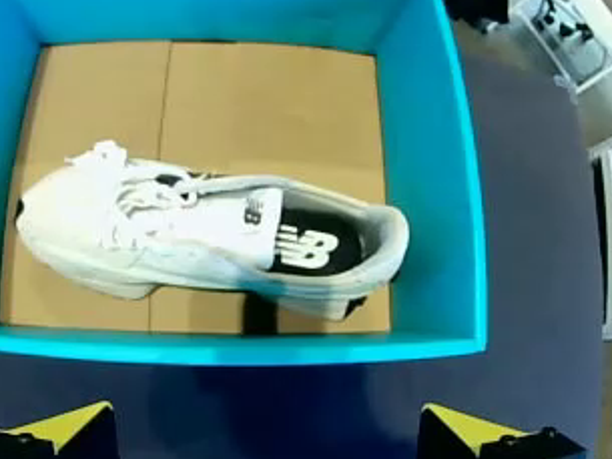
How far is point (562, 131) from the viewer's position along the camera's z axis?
1.583 feet

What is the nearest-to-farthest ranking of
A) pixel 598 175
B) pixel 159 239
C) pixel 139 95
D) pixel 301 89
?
pixel 159 239, pixel 139 95, pixel 301 89, pixel 598 175

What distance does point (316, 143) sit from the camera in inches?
15.30

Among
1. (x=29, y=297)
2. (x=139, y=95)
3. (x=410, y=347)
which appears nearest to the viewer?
(x=410, y=347)

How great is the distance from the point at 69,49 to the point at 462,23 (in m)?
1.64

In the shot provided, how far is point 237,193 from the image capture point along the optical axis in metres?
0.27

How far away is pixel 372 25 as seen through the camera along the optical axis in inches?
14.65

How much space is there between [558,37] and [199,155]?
2135 millimetres

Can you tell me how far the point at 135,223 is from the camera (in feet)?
0.84

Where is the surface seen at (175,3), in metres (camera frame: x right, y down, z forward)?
(-0.112, -0.206, 0.328)

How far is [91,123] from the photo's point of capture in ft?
1.14

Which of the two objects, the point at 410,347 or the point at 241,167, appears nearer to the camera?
the point at 410,347

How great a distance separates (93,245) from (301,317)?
0.590 feet

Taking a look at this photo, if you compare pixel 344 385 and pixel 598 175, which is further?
pixel 598 175

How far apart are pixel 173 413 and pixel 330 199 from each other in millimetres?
217

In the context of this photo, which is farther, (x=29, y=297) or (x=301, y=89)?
(x=301, y=89)

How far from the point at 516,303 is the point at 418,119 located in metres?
0.23

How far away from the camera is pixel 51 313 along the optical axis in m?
0.31

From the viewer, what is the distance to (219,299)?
0.34m

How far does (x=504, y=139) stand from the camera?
17.80 inches

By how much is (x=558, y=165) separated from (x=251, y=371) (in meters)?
0.44

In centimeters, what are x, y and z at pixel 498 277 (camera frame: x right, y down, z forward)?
(20.4, 4.7, 41.1)

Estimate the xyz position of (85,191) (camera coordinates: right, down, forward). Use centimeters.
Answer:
(-15.1, -2.8, 26.3)
